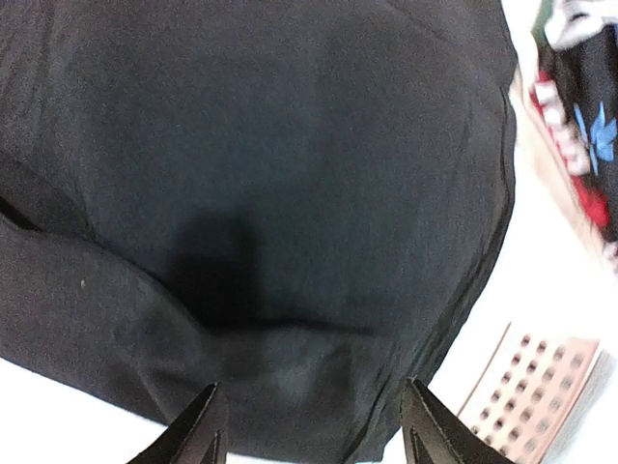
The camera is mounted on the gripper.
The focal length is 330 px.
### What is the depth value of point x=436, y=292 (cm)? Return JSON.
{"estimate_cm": 18.8}

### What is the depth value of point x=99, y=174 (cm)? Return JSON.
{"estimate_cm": 12.9}

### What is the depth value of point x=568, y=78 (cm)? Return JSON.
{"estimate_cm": 14.8}

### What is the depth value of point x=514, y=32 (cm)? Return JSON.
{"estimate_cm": 19.9}

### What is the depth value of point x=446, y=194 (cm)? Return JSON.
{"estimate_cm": 18.5}

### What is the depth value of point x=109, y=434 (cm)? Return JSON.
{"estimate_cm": 13.6}

